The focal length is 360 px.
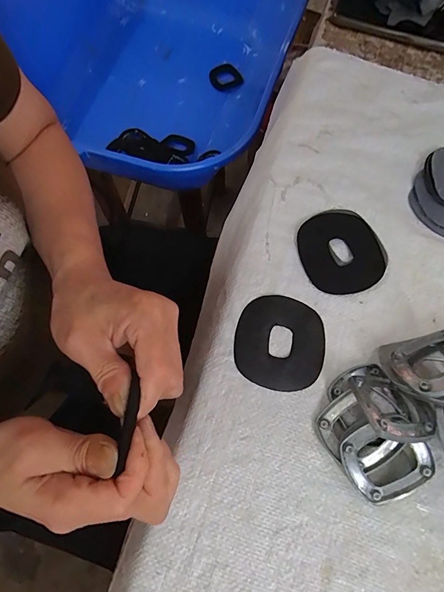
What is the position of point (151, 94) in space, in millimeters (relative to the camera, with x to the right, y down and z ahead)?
(-148, -423, 770)

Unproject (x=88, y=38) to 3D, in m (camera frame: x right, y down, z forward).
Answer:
(-0.278, -0.537, 0.767)

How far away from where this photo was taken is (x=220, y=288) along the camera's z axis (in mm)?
352

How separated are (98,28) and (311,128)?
642mm

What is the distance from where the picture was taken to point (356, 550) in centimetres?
26.0

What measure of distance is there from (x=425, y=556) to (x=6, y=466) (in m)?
0.29

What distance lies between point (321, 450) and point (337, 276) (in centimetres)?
15.3

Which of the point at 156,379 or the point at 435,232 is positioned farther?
the point at 435,232

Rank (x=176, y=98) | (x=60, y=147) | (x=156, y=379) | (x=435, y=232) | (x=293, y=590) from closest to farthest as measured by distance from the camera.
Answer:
(x=156, y=379), (x=293, y=590), (x=60, y=147), (x=435, y=232), (x=176, y=98)

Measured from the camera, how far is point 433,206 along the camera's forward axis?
14.42 inches

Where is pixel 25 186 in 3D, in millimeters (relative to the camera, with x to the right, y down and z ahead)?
(-151, -84, 278)

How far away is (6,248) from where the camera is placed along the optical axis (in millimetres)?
242

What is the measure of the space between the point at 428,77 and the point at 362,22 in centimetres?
10.4

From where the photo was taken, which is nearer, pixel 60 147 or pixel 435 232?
pixel 60 147

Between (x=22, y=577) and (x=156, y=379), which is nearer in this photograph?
(x=156, y=379)

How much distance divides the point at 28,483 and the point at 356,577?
23.5 cm

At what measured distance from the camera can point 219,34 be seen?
31.62 inches

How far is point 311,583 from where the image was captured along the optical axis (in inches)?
9.92

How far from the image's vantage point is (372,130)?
40.4 centimetres

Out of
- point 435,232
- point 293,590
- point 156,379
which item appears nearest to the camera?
point 156,379

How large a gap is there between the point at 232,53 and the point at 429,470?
33.87 inches

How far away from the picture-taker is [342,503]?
27.3 cm

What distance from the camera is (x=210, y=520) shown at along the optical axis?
262 millimetres
